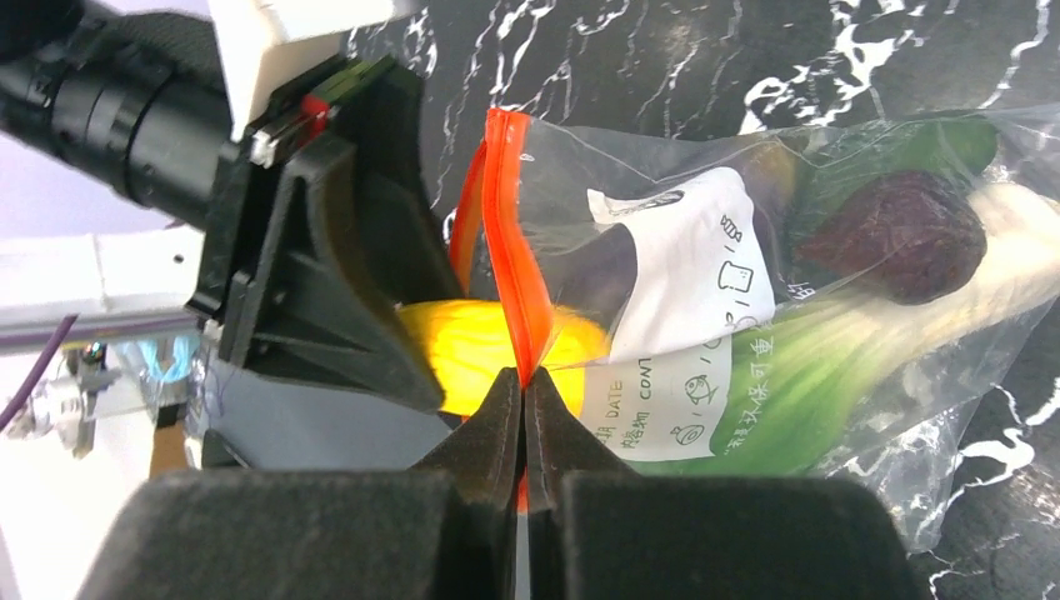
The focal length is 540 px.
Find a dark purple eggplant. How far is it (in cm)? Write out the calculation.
Pixel: (905, 230)
Endpoints: (856, 287), (956, 193)
Apparent size = √((956 - 856)² + (287 - 193)²) = 137 px
Physical size ≈ 6.4 cm
Depth = focal length × physical size / apparent size = 540 × 6.4 / 137 = 25.2 cm
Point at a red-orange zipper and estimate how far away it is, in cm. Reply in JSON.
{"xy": [510, 225], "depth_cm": 13.7}
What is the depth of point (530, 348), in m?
0.125
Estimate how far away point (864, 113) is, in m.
0.285
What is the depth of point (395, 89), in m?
0.199
